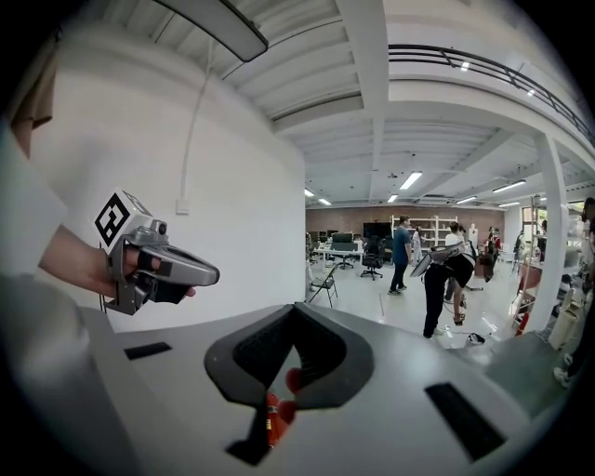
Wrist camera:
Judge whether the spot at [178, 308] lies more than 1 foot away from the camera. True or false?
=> True.
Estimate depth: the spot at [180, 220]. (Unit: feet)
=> 2.5
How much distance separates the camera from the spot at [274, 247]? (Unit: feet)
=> 5.6
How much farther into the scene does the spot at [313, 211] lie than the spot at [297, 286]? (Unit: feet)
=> 9.8
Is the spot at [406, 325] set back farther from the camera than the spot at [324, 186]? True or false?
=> False.
